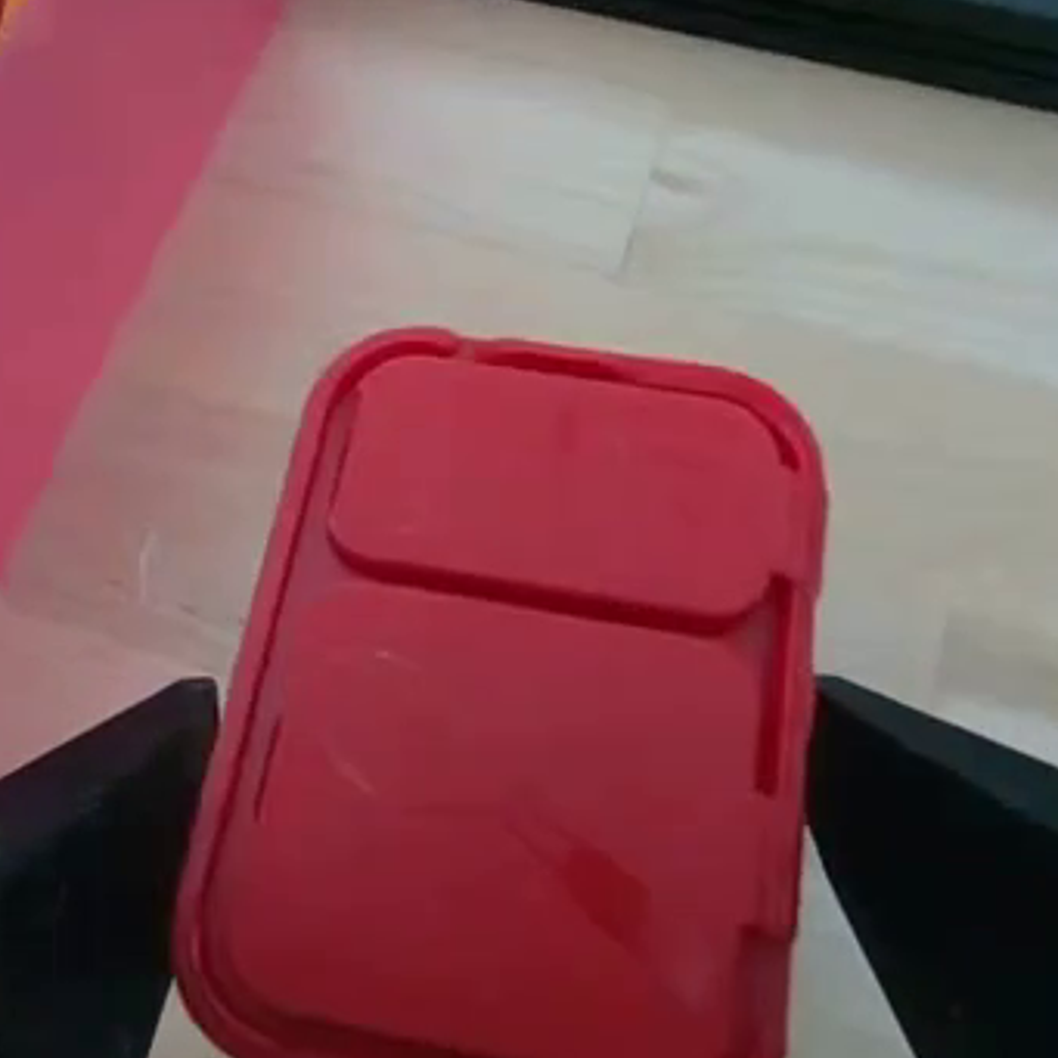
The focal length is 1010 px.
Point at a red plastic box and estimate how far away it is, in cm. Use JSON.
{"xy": [494, 895], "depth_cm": 7.7}
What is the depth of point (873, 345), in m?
0.181
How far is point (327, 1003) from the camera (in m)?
0.075
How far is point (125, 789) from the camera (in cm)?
8.0
